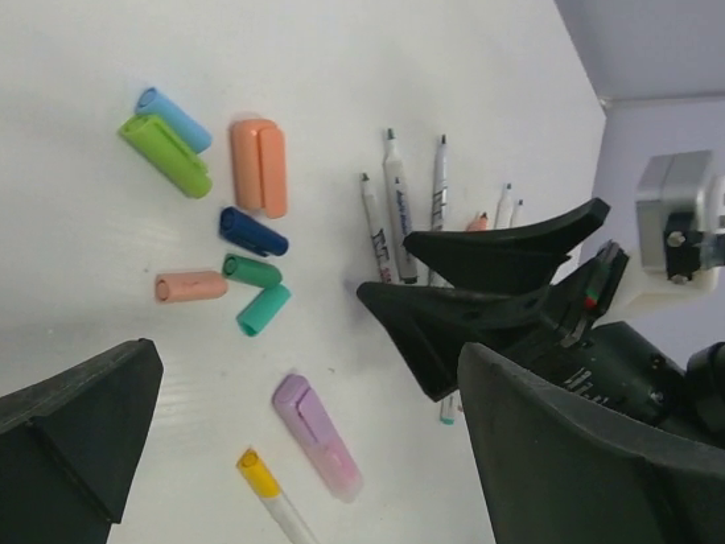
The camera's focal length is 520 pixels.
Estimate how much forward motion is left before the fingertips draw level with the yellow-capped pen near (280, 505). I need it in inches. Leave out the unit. 0.5
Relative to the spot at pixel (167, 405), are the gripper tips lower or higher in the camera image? higher
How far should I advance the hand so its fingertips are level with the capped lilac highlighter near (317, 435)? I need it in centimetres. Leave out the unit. 4.4
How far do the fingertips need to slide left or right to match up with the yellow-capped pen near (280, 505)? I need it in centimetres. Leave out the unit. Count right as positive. -2.0
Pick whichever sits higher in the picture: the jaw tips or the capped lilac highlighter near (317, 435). the jaw tips
